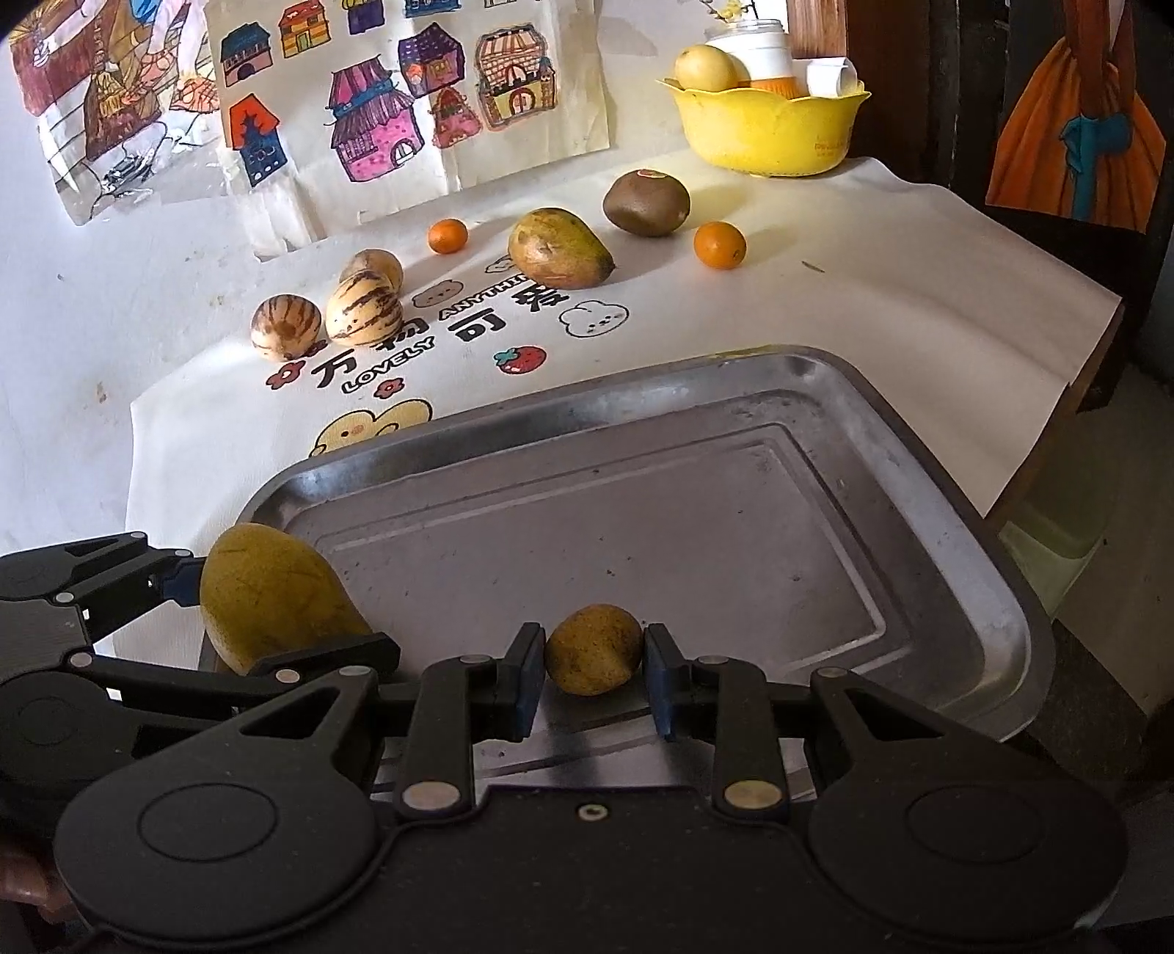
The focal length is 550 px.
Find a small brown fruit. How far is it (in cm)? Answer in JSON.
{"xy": [596, 647], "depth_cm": 13.6}
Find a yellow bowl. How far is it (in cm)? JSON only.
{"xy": [748, 130], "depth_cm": 39.3}
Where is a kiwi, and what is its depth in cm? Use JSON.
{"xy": [646, 203], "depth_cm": 35.4}
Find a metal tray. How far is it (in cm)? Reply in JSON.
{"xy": [752, 501], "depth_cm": 20.8}
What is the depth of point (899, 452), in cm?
19.5
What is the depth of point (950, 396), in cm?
23.2
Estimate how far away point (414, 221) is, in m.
0.441
